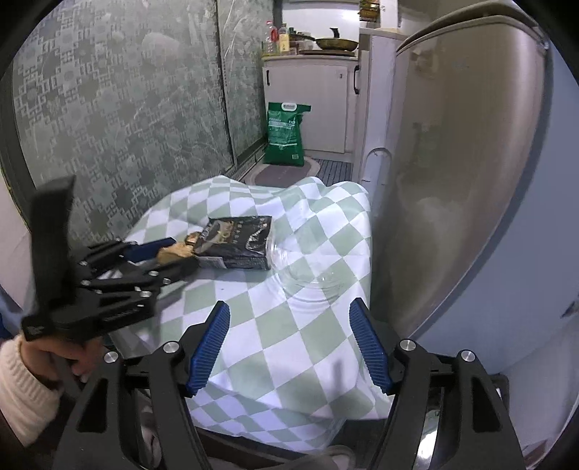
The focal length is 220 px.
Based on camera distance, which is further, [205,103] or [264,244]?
[205,103]

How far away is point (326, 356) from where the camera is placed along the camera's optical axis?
135 millimetres

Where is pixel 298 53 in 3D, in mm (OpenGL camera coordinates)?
(61, 1186, -1001)

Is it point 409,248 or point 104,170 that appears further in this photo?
point 104,170

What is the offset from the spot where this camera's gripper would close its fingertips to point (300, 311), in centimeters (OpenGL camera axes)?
(0.8, -1.6, -3.8)

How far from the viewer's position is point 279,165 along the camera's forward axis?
136.1 centimetres

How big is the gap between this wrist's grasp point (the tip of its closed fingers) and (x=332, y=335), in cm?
4.4

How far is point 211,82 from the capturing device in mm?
733

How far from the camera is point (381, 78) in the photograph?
1.195ft

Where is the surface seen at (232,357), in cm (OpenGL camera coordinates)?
(-3.9, -7.8, -13.6)

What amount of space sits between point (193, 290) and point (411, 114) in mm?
359

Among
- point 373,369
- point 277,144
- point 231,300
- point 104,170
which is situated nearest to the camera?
point 373,369

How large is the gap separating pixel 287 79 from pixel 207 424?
1536 mm

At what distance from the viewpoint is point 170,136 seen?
2.078 ft

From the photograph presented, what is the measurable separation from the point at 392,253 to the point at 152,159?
723 millimetres

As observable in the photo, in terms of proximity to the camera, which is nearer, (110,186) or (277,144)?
(110,186)

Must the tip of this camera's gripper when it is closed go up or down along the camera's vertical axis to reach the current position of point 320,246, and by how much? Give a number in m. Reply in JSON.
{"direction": "up", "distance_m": 0.035}

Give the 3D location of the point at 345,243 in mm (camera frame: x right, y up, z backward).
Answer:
(53, 0, -206)

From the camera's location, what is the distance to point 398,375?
0.060 metres

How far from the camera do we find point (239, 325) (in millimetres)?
156

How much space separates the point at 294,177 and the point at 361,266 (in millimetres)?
1142

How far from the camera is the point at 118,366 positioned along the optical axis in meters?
0.052

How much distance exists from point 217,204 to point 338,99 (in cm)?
125.7

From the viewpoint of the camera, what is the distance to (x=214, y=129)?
87.3 centimetres

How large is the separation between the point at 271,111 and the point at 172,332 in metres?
1.423

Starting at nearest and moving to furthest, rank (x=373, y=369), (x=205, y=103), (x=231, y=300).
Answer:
(x=373, y=369) < (x=231, y=300) < (x=205, y=103)

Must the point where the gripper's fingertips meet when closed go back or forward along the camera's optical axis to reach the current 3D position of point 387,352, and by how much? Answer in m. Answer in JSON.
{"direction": "back", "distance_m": 0.059}
